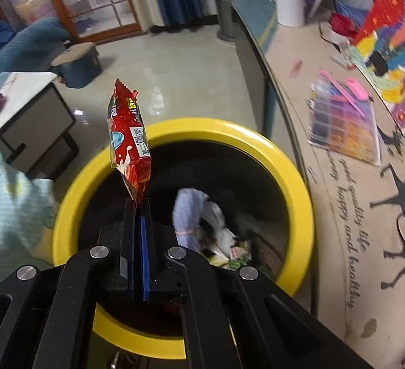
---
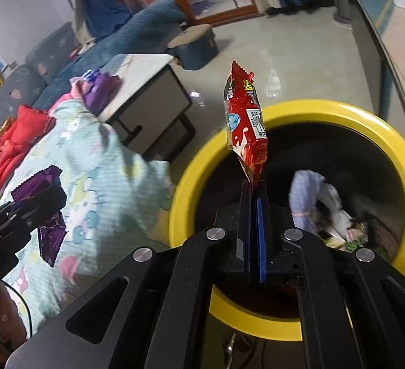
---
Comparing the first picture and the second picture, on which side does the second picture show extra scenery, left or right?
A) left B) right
A
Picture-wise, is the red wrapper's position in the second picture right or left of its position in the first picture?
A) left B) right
B
